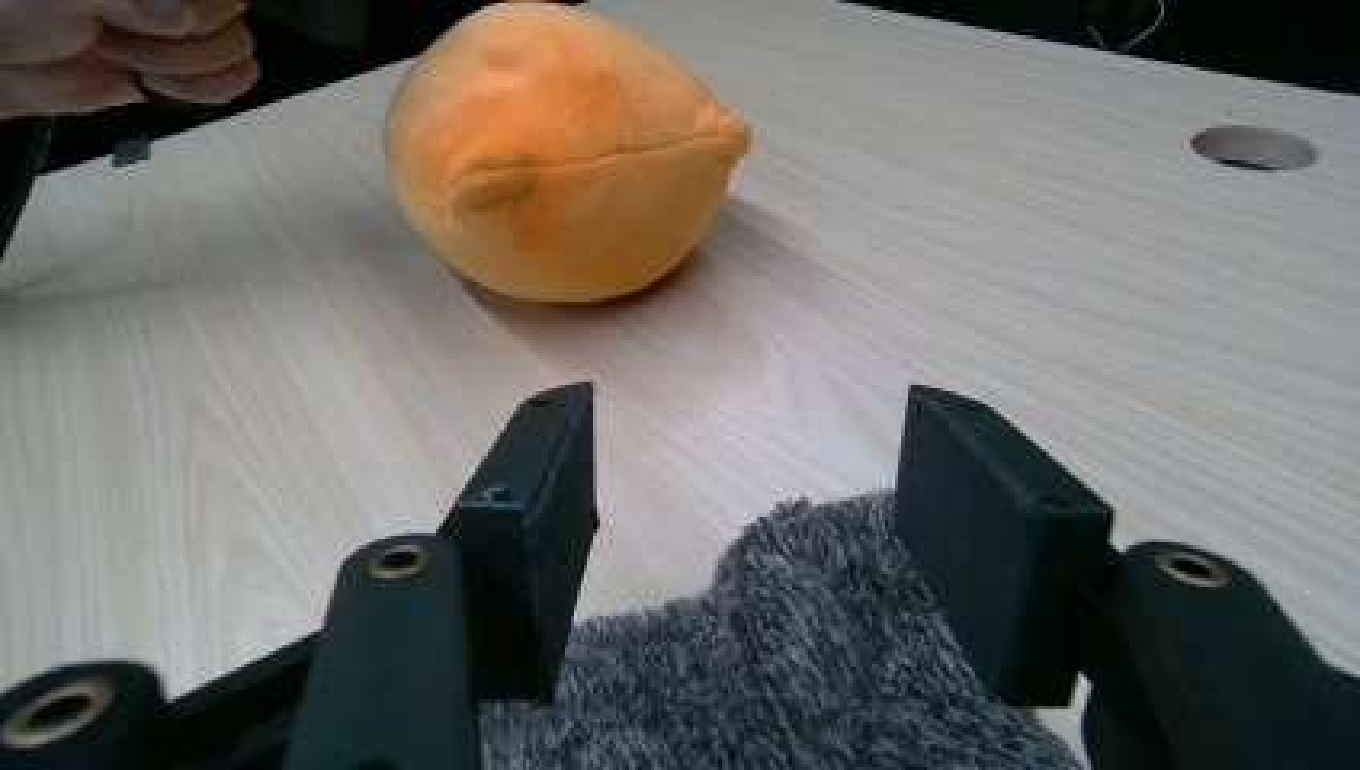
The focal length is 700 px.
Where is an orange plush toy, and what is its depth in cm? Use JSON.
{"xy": [562, 142], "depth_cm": 22.7}
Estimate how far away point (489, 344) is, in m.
0.283
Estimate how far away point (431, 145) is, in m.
0.234
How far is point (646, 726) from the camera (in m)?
0.145
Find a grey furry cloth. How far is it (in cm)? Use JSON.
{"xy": [797, 668], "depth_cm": 13.4}
